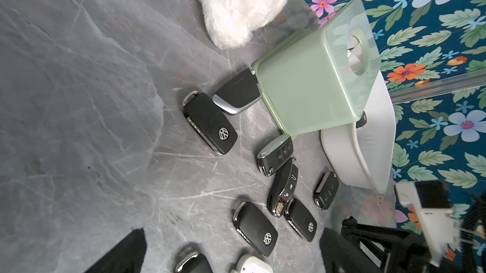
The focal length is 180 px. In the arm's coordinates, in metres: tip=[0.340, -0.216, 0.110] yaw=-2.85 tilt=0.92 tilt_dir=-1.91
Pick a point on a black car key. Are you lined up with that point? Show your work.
Black car key: pixel (204, 116)
Spot straight below the gripper: (173, 213)
Error right in the picture ≈ 0.019 m
Error up in the picture ≈ 0.086 m
Picture right, in the arm's axes = (cos(yaw), sin(yaw)) = (cos(-2.85), sin(-2.85)) = (-0.958, -0.287)
Picture up, in the arm's axes = (-sin(yaw), cos(yaw)) = (0.287, -0.958)
Move = error right · picture right + error up · picture up = 0.019 · (-0.958, -0.287) + 0.086 · (0.287, -0.958) = (0.006, -0.088) m
Goal = tip + move = (0.340, -0.216) + (0.006, -0.088) = (0.346, -0.304) m
Distance to move = √(0.006² + (-0.088)²) = 0.088 m
Lined up (within 0.02 m)? 0.088 ≥ 0.02, so no
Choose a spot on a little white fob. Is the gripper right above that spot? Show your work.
Little white fob: pixel (253, 272)
Spot straight below the gripper: (173, 213)
Error right in the picture ≈ 0.088 m
Error up in the picture ≈ -0.064 m
Picture right, in the arm's axes = (cos(yaw), sin(yaw)) = (cos(-2.85), sin(-2.85)) = (-0.958, -0.287)
Picture up, in the arm's axes = (-sin(yaw), cos(yaw)) = (0.287, -0.958)
Move = error right · picture right + error up · picture up = 0.088 · (-0.958, -0.287) + (-0.064) · (0.287, -0.958) = (-0.103, 0.036) m
Goal = tip + move = (0.340, -0.216) + (-0.103, 0.036) = (0.237, -0.180) m
Distance to move = √((-0.103)² + 0.036²) = 0.109 m
Lined up (within 0.02 m)? 0.109 ≥ 0.02, so no
